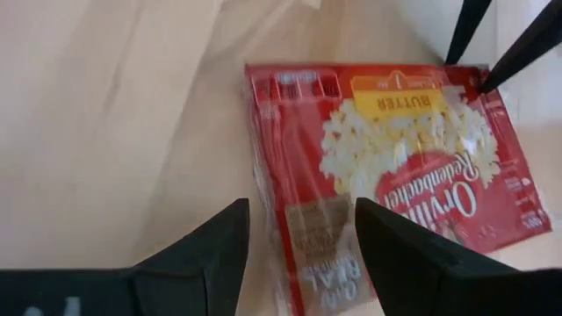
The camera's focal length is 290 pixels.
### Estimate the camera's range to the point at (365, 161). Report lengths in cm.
12.3 cm.

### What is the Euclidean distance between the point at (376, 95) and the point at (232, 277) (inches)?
4.1 in.

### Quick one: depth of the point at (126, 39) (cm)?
10.9 cm.

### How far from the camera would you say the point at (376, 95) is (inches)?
5.3 in.

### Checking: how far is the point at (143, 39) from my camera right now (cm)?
11.1 cm.

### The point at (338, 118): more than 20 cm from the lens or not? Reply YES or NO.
NO.

